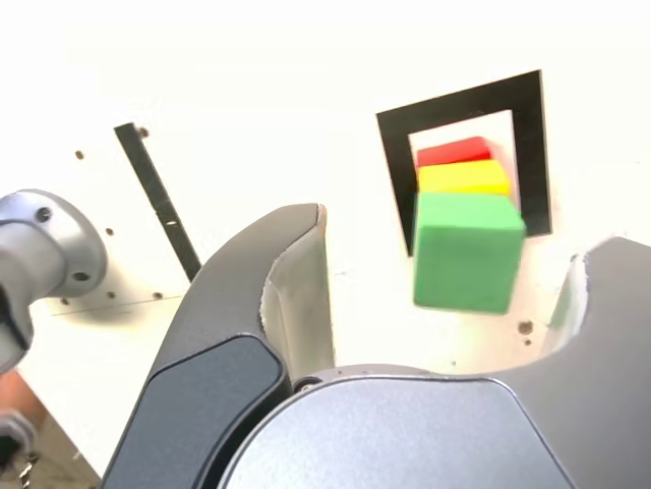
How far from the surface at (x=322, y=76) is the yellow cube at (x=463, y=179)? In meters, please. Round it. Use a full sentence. The segment joining the yellow cube at (x=463, y=179) and the surface at (x=322, y=76) has a length of 0.12 metres.
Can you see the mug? nope
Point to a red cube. (x=453, y=152)
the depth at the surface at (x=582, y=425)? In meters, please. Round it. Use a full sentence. The camera sees the surface at (x=582, y=425) at a depth of 0.05 metres.
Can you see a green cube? yep
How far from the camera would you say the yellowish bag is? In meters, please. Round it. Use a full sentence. This image doesn't seem to have a yellowish bag in it.
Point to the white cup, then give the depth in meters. I'd need a view that shows the white cup, and this one doesn't.
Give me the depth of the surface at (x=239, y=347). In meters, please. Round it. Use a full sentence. Along the camera's viewing axis, the surface at (x=239, y=347) is 0.07 metres out.
